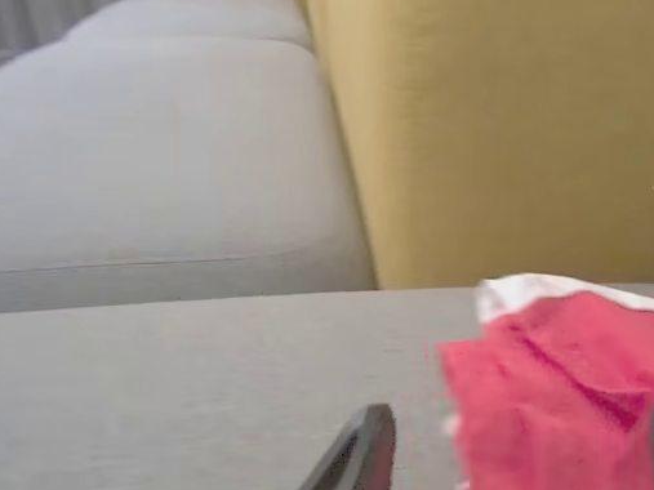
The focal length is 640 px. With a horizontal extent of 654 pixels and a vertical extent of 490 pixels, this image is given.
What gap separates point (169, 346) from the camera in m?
0.38

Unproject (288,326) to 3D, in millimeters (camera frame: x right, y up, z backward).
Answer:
(-23, -49, -396)

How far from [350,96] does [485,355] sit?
621mm

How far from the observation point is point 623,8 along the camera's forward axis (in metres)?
0.46

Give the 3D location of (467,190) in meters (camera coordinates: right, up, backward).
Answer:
(0.111, 0.046, -0.520)

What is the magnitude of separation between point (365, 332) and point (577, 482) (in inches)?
9.42

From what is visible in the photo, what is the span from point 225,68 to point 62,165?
51.7 centimetres

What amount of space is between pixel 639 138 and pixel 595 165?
4.2 cm

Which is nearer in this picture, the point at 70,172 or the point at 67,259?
the point at 67,259

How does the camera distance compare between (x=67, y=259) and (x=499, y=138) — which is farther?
(x=67, y=259)

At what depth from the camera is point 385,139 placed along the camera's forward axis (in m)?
0.56

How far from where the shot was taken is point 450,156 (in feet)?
1.68

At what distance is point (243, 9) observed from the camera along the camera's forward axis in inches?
85.61

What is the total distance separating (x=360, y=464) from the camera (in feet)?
0.29

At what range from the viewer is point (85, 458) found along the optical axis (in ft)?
0.96

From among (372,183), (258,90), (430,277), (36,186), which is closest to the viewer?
(430,277)

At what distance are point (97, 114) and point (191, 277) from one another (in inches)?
15.45

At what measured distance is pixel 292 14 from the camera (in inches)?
86.38

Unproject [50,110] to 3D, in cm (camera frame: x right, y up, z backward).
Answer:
(-32.4, 15.6, -93.7)

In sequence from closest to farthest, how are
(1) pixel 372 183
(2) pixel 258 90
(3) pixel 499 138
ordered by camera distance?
(3) pixel 499 138
(1) pixel 372 183
(2) pixel 258 90

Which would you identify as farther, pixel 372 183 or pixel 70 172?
pixel 70 172

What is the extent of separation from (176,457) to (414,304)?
188 millimetres

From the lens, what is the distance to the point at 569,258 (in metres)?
0.54
